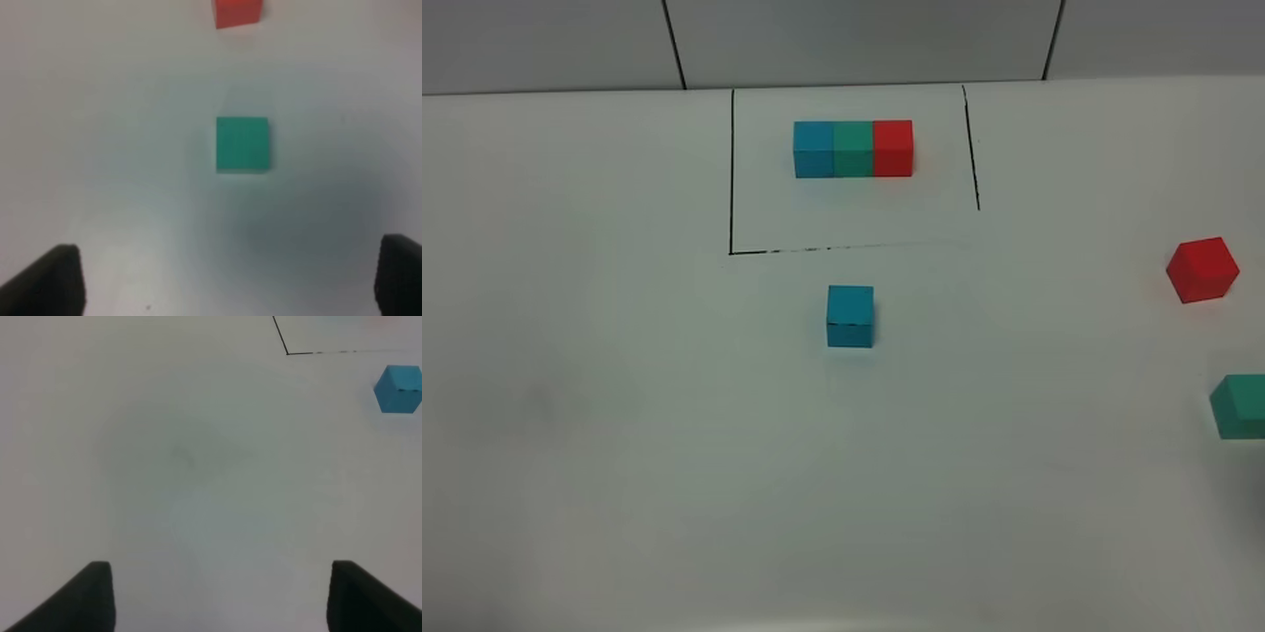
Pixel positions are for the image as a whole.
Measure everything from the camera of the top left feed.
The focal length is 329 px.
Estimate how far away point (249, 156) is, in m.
0.297
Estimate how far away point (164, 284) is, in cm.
28.0
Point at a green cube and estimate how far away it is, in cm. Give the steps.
Position in the image: (242, 144)
Edges: (243, 116), (243, 173)
Apparent span = 173 - 116 = 57 px
Real span ≈ 5.3 cm
Distance from the camera = focal length × real span / apparent span = 329 × 5.3 / 57 = 30.6 cm
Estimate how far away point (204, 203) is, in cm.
29.3
